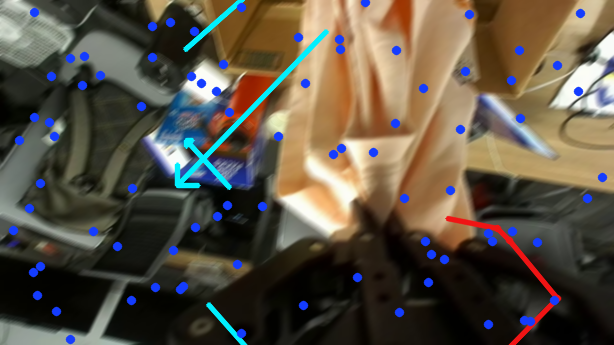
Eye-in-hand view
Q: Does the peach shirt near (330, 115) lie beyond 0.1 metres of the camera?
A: yes
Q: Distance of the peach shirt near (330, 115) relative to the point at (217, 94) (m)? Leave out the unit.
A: 0.710
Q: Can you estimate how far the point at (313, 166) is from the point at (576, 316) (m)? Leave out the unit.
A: 0.113
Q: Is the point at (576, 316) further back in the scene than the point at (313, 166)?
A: no
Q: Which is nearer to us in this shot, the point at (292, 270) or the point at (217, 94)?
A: point at (292, 270)
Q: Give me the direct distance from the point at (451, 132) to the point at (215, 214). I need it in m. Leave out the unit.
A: 2.220
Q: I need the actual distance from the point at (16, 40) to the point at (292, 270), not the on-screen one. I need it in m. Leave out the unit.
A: 2.383
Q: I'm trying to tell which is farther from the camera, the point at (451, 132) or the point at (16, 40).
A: point at (16, 40)
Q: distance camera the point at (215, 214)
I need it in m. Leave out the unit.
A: 2.277
